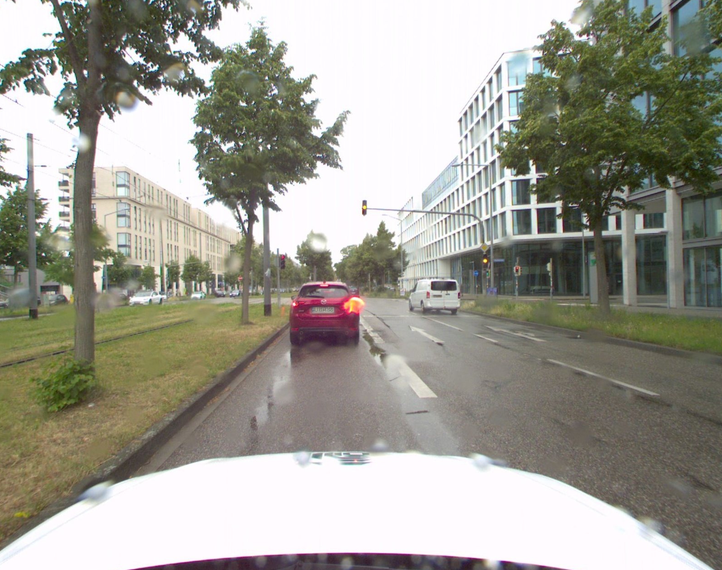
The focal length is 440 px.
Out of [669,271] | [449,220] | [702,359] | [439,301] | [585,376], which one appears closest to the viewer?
[585,376]

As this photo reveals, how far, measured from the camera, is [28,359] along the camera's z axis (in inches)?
347

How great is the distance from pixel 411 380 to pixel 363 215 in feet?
61.7

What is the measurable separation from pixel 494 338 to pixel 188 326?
10.7m

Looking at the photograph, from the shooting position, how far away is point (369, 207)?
82.8ft

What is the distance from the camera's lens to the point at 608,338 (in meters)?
12.5

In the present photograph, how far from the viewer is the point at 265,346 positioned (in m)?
10.6

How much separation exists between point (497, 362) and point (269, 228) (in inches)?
547

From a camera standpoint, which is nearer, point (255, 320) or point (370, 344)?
point (370, 344)

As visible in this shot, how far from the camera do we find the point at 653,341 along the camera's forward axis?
11.2 m

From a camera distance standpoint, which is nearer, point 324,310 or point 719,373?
point 719,373

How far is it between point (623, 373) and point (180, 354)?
8.22 metres

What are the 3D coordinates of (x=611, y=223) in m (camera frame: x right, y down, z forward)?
(26.98, -6.67, 50.64)

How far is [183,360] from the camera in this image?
27.0 feet

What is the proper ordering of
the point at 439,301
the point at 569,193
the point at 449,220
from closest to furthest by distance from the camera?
the point at 569,193 < the point at 439,301 < the point at 449,220

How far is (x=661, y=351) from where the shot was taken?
1033 cm

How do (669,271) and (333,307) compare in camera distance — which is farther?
(669,271)

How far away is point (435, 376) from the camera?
7580 mm

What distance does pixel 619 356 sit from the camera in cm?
965

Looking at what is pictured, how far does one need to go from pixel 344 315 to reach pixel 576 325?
808 centimetres

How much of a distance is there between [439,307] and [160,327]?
1342 centimetres

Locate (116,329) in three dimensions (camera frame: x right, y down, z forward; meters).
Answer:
(-8.91, 1.58, 15.37)

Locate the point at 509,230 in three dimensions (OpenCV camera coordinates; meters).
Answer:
(16.69, -6.19, 52.15)
